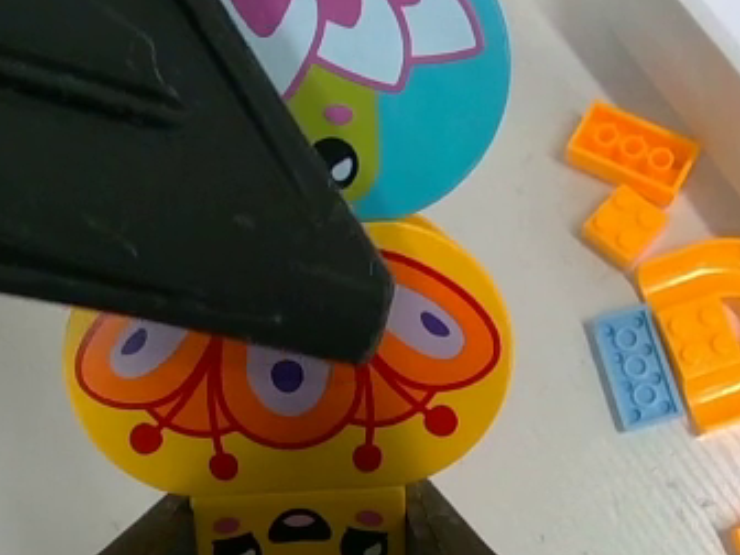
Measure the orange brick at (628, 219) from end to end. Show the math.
True size ≈ 1.8 cm
Edges: (601, 252), (646, 200)
Size in pixels = √((646 - 601)² + (252 - 200)²) = 69 px
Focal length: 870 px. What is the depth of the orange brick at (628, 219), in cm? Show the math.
Distance from the camera = focal length × true size / size in pixels = 870 × 1.8 / 69 = 22.7 cm
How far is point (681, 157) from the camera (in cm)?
23.4
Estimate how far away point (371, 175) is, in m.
0.12
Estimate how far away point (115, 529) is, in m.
0.26
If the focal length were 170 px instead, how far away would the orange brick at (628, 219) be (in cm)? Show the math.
Distance from the camera = focal length × true size / size in pixels = 170 × 1.8 / 69 = 4.4 cm
